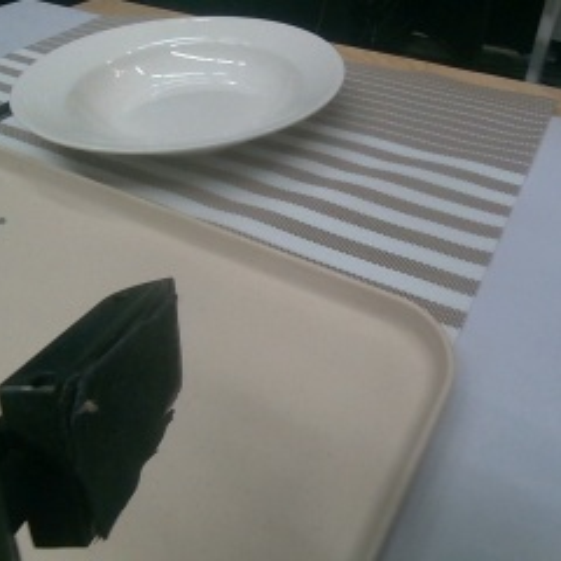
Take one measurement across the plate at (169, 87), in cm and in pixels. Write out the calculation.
True span ≈ 20.5 cm
Edges: (12, 93), (341, 78)
Span in pixels = √((341 - 12)² + (93 - 78)²) = 329 px
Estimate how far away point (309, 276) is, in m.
0.233
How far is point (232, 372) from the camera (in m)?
0.205
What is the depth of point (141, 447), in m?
0.076
